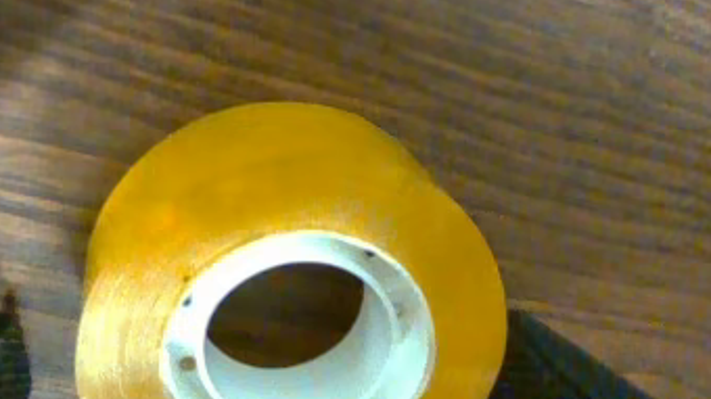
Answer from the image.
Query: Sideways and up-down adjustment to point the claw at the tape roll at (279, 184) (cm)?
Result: Roughly 0.3 cm right and 3.1 cm up.
